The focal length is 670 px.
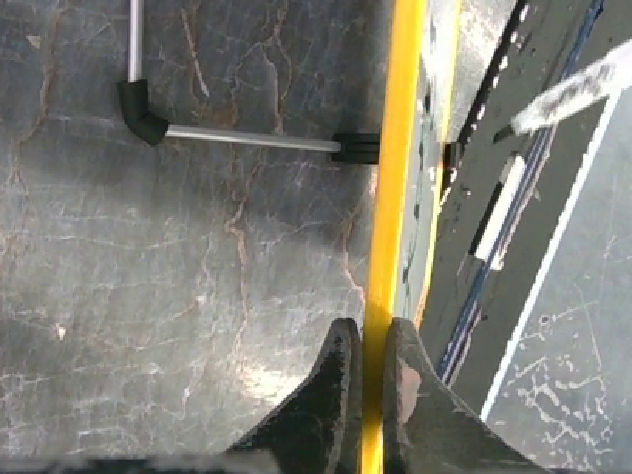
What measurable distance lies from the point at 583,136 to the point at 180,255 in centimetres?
30.0

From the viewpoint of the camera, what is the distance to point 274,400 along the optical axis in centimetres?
33.4

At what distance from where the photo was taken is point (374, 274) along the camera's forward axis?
0.134 metres

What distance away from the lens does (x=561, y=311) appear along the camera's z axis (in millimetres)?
475

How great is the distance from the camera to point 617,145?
1.569 feet

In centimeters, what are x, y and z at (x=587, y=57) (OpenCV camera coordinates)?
(18.3, -12.0, 43.3)

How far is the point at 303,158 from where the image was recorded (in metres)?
0.315

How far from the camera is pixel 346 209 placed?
33.7 cm

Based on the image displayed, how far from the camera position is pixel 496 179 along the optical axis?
40.3 centimetres

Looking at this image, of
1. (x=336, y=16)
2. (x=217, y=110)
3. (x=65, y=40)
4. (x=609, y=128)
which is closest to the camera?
(x=65, y=40)

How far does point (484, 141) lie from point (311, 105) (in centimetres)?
12.9

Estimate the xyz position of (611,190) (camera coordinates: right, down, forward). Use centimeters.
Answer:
(22.3, -3.5, 48.4)

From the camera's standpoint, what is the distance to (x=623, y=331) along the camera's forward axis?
542 mm

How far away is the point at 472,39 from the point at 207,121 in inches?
6.58

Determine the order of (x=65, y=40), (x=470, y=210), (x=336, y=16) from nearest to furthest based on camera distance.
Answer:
(x=65, y=40), (x=336, y=16), (x=470, y=210)

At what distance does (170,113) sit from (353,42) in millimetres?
97

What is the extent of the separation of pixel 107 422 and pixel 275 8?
0.614 ft

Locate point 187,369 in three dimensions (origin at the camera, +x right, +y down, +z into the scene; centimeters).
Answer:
(-5.6, 5.9, 30.0)

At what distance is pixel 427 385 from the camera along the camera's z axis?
0.335ft

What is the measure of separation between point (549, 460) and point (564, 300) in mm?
135

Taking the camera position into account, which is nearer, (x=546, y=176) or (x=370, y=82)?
(x=370, y=82)

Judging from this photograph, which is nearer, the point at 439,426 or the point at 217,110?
the point at 439,426

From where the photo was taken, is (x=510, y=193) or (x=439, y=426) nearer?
(x=439, y=426)
